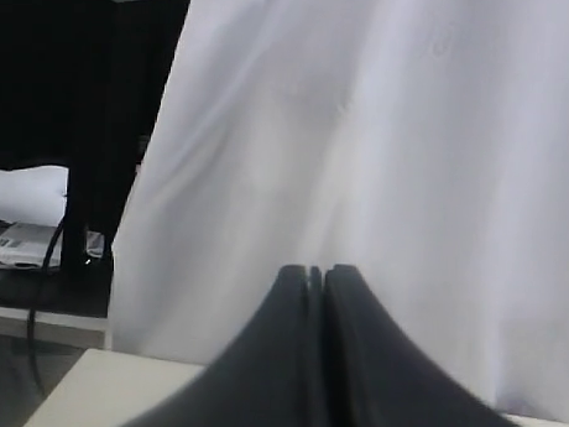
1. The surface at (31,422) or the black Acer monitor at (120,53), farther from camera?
The black Acer monitor at (120,53) sits farther back.
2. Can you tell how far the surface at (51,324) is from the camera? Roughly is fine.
The depth is 78cm.
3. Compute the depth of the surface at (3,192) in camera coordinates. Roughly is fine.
105cm.
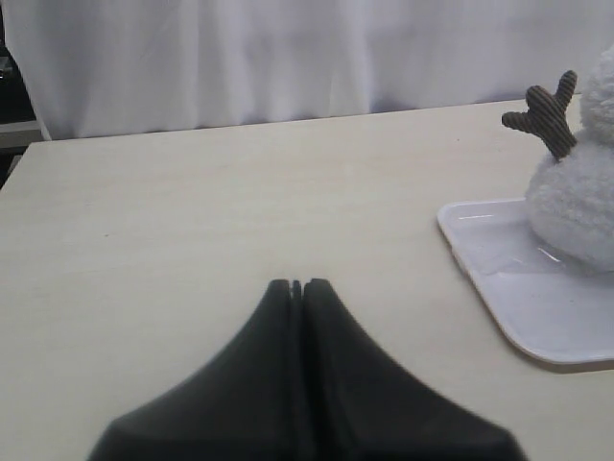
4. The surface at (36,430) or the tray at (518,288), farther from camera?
The tray at (518,288) sits farther back.
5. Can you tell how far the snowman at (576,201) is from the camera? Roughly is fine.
The depth is 38cm.
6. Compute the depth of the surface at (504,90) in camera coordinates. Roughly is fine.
74cm.
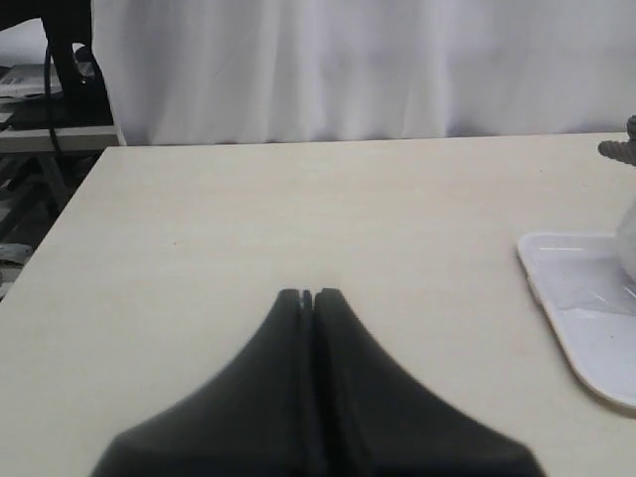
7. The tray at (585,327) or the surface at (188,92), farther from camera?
The surface at (188,92) sits farther back.
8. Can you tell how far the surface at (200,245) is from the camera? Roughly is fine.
The depth is 48cm.
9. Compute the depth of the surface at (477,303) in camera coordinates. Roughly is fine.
41cm.
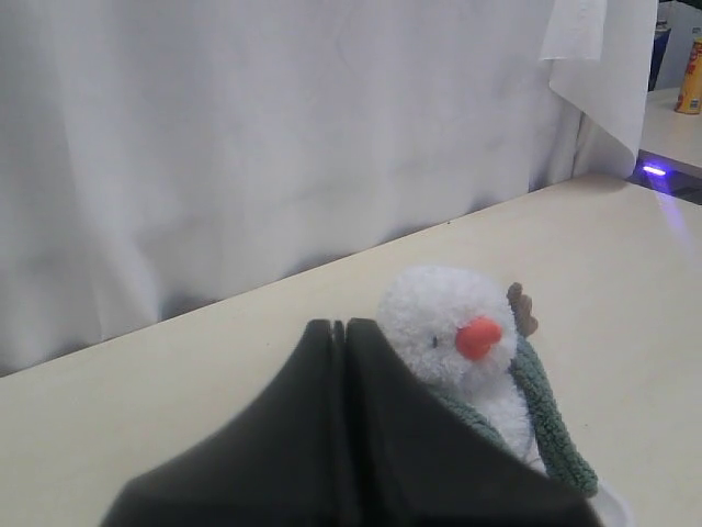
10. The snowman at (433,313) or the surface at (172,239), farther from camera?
The surface at (172,239) sits farther back.
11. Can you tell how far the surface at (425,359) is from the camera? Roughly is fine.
The depth is 39cm.
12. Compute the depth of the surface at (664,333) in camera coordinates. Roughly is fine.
66cm.
